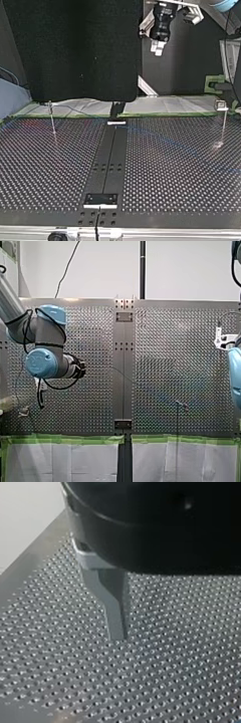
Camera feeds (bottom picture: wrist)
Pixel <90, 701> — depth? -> 634 millimeters
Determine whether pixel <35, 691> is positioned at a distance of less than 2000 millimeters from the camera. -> yes
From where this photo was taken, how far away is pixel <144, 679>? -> 672 millimeters
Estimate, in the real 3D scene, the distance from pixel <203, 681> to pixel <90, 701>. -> 175 millimeters
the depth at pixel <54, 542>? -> 961 millimeters
